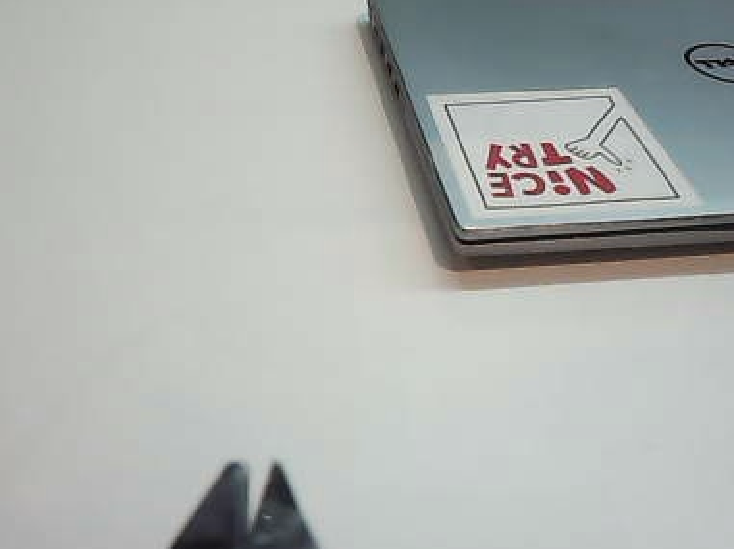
Tapping the thin silver-grey laptop on its left edge sends it which way, away from the centre or toward the centre of the image?

away from the centre

From the camera's view, if a tape measure were pulled out from the gripper to reach the thin silver-grey laptop, which way would it extend, left or right?

right

